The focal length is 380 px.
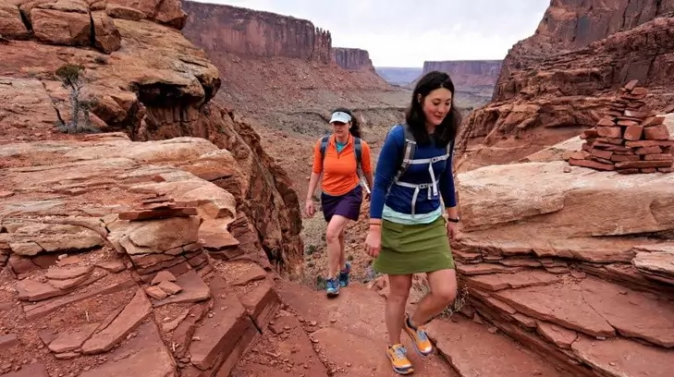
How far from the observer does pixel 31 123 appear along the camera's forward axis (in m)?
6.15

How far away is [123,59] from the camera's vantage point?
376 inches

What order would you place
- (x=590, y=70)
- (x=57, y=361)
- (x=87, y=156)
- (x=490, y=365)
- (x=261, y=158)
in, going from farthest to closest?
(x=590, y=70) → (x=261, y=158) → (x=87, y=156) → (x=490, y=365) → (x=57, y=361)

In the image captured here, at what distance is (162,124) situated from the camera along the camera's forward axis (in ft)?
31.8

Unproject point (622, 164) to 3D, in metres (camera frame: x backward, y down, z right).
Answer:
(-3.99, -0.24, 2.96)

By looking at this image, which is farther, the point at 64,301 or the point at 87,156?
the point at 87,156

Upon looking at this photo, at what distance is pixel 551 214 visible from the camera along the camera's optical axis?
355 cm

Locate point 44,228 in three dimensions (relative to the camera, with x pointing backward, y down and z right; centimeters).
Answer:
(-281, 29, -213)

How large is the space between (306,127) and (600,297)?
48.1 metres

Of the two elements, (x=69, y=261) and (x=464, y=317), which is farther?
(x=464, y=317)

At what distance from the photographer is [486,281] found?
3.26 meters

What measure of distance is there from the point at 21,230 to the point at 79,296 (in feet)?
2.64

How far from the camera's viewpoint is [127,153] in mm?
5078

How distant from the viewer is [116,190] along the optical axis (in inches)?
149

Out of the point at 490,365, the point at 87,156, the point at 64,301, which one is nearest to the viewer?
the point at 64,301

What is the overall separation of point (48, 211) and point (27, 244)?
0.56 meters

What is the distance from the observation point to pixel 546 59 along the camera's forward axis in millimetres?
25578

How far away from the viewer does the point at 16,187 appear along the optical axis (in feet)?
12.1

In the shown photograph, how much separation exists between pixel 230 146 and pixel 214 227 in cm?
675

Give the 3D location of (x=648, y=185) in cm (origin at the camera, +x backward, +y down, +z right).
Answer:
(-343, -3, 278)

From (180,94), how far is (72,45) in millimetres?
2876

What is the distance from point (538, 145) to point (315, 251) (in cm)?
1164

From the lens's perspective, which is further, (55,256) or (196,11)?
(196,11)
